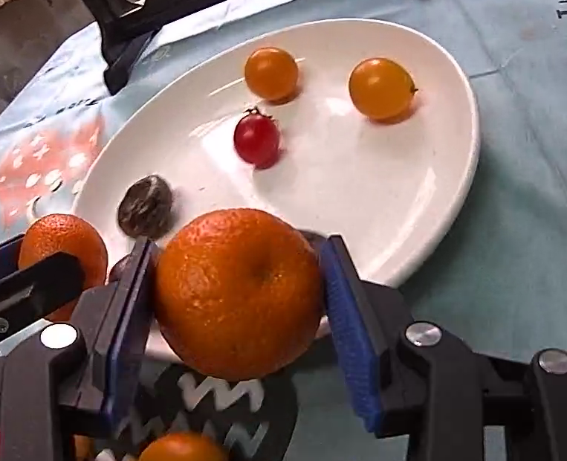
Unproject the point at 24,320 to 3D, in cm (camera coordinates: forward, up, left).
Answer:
(13.0, -3.3, 8.2)

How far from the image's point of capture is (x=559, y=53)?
0.224 m

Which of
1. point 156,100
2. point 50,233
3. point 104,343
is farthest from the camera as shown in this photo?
point 156,100

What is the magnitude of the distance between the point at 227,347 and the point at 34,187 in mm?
377

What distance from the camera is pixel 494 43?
0.258 meters

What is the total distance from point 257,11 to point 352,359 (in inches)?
17.53

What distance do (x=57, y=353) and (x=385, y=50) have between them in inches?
10.71

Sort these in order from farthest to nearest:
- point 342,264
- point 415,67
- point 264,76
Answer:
point 264,76 → point 415,67 → point 342,264

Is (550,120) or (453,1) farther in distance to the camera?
(453,1)

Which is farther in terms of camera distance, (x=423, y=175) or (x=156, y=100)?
(x=156, y=100)

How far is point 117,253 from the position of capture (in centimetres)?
27.6

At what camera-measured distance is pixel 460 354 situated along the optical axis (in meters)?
0.076

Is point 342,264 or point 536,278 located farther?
point 536,278

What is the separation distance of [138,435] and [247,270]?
6.03 inches

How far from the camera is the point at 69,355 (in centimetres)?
7.2

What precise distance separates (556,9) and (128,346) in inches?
12.53

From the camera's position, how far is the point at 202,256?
10.5 cm

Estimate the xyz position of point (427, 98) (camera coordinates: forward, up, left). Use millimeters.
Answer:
(247, 73, -84)

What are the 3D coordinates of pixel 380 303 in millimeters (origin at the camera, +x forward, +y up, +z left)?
(94, -16, -20)

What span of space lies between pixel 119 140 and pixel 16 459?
0.307m

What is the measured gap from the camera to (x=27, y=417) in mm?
57

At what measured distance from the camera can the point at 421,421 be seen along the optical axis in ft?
0.214

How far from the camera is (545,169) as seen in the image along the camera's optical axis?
7.59 inches
